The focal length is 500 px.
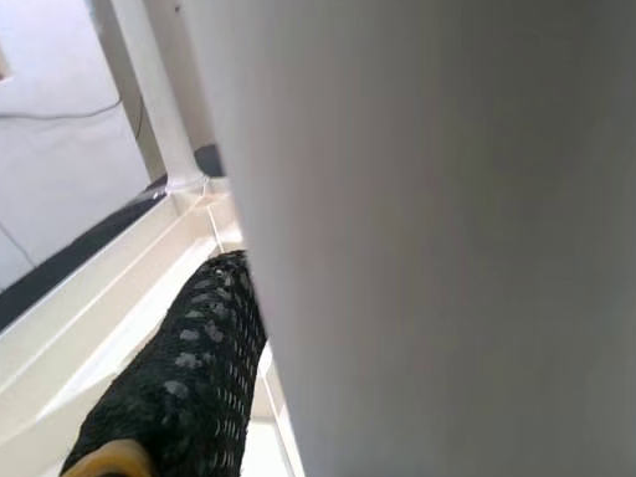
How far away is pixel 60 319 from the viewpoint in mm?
384

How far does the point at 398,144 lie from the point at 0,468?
326 millimetres

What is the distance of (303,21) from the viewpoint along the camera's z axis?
1.64 inches

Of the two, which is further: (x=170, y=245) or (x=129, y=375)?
(x=170, y=245)

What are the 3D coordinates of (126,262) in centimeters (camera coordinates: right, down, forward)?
(-17.1, 2.1, 45.3)

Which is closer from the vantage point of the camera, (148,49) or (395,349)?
(395,349)

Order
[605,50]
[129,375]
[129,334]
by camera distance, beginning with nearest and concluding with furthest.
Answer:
1. [605,50]
2. [129,375]
3. [129,334]

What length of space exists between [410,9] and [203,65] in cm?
2.3

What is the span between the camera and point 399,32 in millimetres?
40

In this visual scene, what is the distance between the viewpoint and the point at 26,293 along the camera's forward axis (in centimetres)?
48.1

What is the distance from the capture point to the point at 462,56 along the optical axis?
4.0cm

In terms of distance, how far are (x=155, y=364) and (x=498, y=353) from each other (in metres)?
0.041

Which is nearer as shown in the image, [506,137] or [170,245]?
[506,137]

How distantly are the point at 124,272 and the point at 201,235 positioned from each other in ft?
0.281

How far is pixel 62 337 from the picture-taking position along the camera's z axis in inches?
14.51

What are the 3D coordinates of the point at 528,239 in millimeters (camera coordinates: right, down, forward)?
(19, 0, 45)

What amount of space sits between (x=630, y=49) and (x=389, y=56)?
0.062 ft

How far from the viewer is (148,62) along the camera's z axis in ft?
1.602

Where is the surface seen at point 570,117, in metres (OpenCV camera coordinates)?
(0.021, -0.010, 0.040)

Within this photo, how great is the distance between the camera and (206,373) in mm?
63

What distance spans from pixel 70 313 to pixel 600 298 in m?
0.408

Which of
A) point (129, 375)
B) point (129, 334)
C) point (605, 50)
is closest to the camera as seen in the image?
point (605, 50)

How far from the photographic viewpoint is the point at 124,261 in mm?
453
